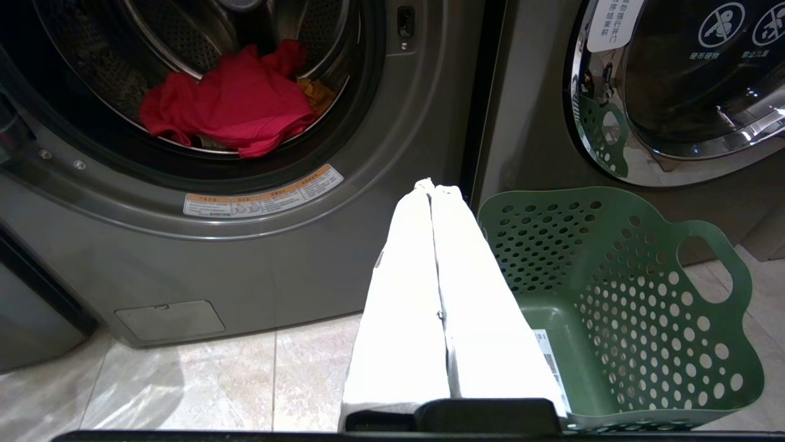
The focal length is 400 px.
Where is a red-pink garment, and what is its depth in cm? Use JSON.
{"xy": [230, 102], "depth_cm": 61.9}
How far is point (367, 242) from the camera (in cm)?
69.5
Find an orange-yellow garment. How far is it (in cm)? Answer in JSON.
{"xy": [315, 91], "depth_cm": 70.3}
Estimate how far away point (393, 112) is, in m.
0.56
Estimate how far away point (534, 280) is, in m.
0.81
